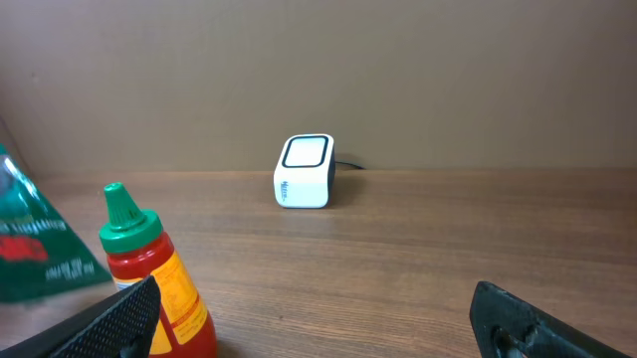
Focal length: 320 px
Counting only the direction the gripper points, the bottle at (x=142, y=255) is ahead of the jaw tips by 0.105 m.
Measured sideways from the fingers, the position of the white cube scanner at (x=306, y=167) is 0.018 m left.
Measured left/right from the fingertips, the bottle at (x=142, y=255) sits 0.119 m left.
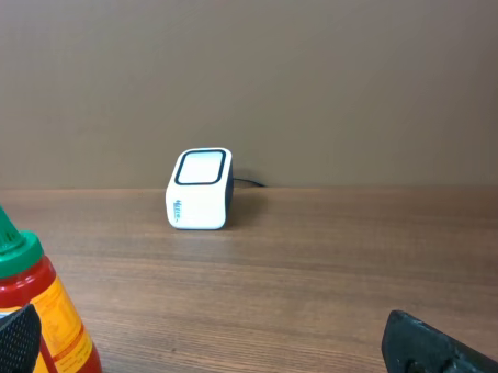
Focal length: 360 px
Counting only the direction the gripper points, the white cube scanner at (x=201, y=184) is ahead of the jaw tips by 0.404 m.
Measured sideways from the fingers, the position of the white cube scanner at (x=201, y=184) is 0.018 m left.
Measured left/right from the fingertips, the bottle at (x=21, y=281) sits 0.119 m left.
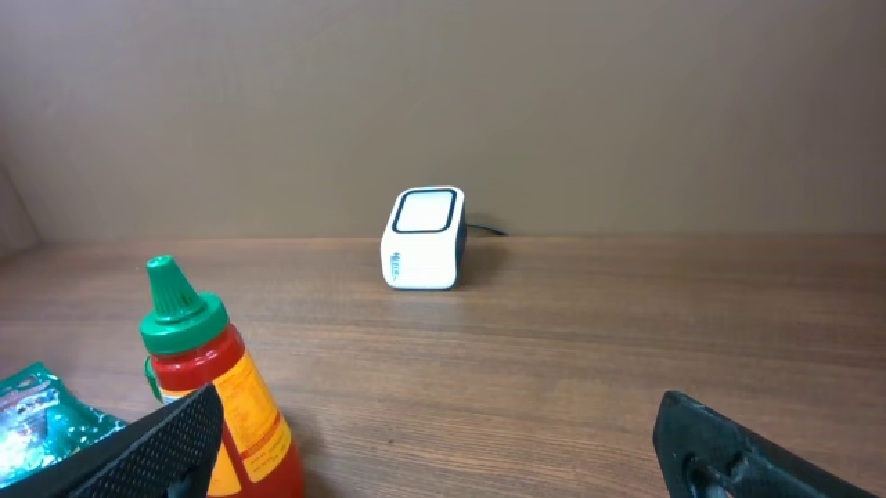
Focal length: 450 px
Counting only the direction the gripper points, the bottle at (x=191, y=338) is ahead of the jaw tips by 0.105 m.
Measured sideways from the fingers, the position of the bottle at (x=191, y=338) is 0.120 m left.
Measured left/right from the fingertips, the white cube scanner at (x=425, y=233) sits 0.018 m left.
